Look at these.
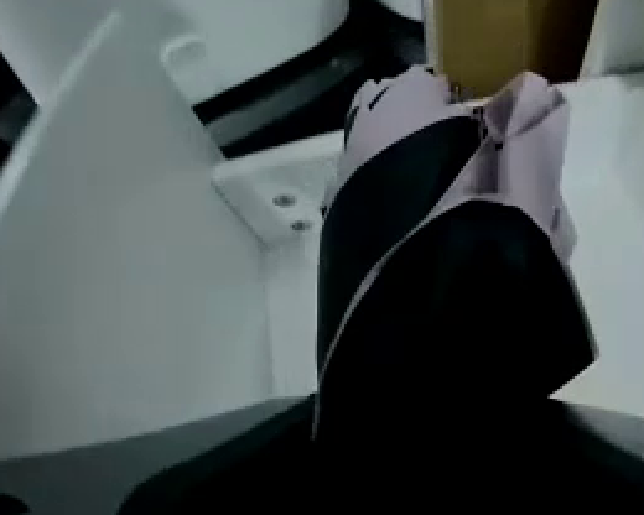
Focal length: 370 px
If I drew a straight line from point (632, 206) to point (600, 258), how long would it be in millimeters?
53mm
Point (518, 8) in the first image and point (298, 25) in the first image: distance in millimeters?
377mm
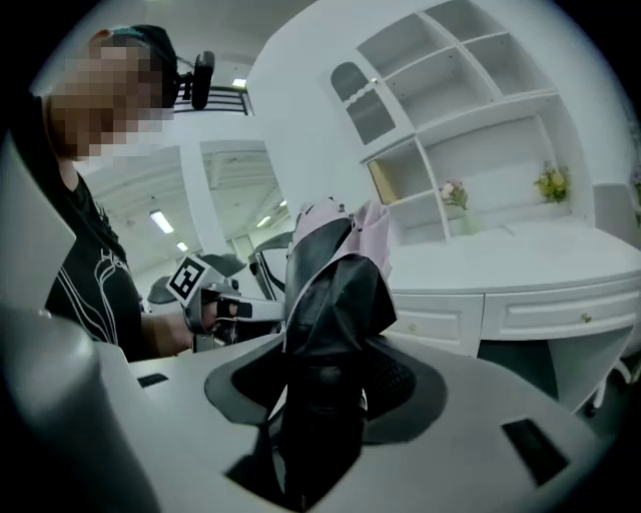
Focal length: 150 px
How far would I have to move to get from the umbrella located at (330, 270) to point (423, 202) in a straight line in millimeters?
948mm
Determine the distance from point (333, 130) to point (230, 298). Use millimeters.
1303mm
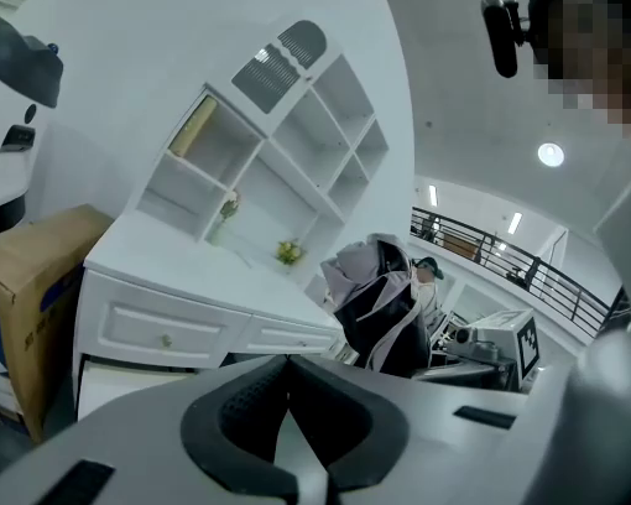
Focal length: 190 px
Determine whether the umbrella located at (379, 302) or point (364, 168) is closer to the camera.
The umbrella located at (379, 302)
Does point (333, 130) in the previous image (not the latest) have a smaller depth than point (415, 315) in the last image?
No
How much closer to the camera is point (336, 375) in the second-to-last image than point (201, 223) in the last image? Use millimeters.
619mm
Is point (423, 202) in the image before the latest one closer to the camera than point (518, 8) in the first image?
No
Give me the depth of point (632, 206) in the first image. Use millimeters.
214mm
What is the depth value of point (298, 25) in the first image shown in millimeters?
537mm
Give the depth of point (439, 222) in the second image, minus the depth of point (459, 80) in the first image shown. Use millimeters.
373mm
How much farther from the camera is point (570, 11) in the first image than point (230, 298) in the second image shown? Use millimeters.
67mm
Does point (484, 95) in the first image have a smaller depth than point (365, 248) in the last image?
No
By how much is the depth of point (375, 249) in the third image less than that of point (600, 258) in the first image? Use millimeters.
46mm
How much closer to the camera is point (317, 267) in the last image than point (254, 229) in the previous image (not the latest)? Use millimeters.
3433mm
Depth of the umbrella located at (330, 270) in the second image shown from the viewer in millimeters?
96mm
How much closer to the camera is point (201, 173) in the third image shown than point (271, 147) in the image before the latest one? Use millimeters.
942mm
